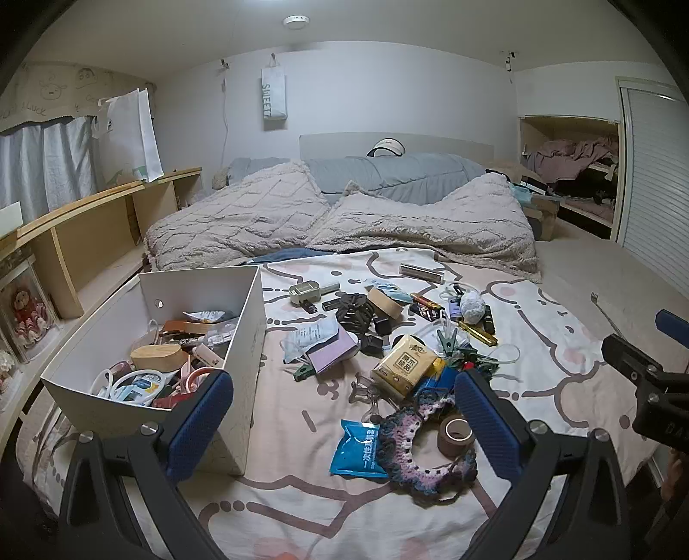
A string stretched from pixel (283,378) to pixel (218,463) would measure sixteen centimetres.
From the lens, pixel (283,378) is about thirty-five centimetres away.
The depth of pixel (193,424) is seven centimetres.
